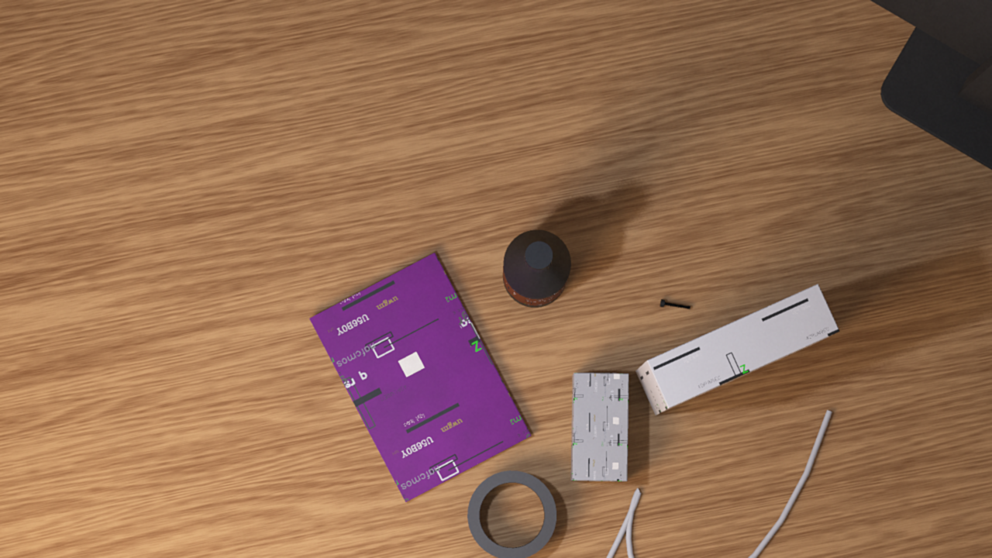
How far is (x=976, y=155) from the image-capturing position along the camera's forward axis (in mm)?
3670

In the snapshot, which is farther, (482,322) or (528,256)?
(482,322)

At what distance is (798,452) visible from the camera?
3.654 metres

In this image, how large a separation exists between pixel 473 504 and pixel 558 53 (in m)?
0.544

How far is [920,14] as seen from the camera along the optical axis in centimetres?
351.2

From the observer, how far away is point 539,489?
11.820 ft

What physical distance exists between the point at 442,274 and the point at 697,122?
35.2 cm

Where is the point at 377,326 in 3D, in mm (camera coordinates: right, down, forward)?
(-138, 56, 3647)

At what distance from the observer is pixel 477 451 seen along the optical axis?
363.6 cm

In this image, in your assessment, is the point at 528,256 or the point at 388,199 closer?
the point at 528,256

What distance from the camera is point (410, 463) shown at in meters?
3.635

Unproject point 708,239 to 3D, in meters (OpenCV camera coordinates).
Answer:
(0.251, -0.046, 3.672)

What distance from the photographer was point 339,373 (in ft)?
11.950

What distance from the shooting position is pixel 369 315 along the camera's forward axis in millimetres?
3647

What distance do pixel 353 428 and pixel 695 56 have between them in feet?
1.963

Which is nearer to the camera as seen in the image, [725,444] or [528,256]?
[528,256]

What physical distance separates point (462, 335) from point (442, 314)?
3.5 cm
